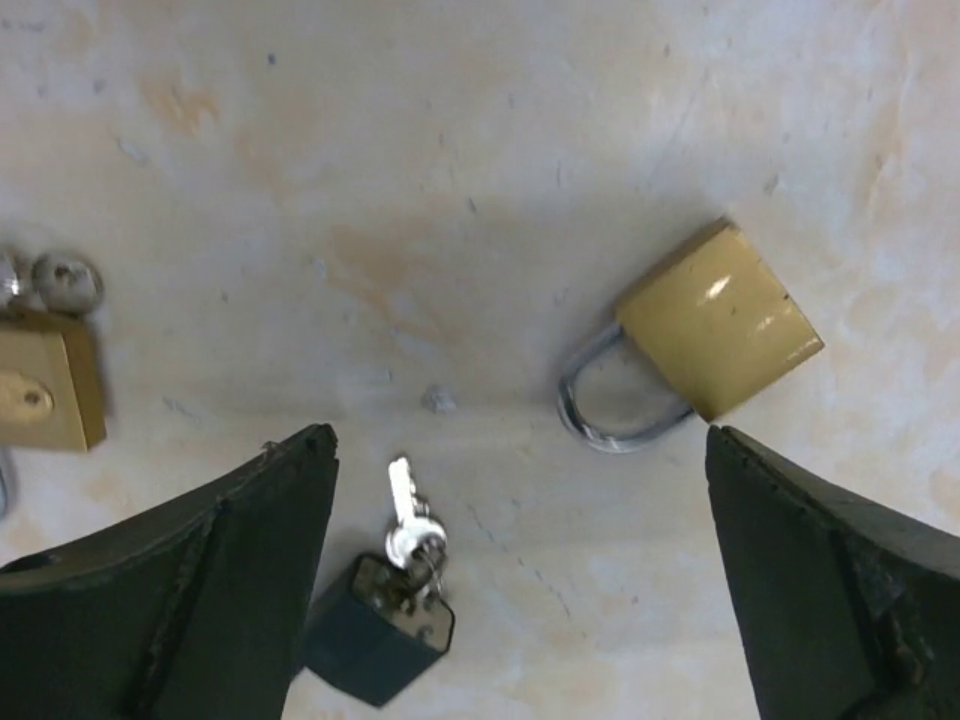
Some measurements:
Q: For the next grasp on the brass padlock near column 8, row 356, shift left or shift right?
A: left
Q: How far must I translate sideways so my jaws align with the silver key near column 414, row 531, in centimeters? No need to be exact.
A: left: 3 centimeters
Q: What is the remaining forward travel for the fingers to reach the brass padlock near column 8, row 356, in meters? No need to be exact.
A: ~0.01 meters
